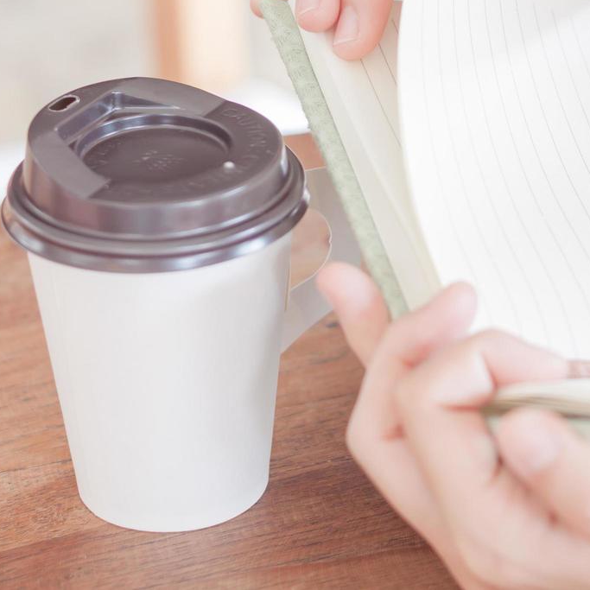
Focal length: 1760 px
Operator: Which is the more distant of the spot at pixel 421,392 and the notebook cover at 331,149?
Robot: The notebook cover at 331,149
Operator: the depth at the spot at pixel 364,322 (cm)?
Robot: 42.2 cm
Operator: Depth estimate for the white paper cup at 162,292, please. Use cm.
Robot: 41.2 cm
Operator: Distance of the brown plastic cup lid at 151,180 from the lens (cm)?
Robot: 41.8 cm
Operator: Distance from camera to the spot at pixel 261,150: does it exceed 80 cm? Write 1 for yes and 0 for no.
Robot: 0
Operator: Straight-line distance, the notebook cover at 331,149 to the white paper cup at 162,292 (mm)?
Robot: 67 mm
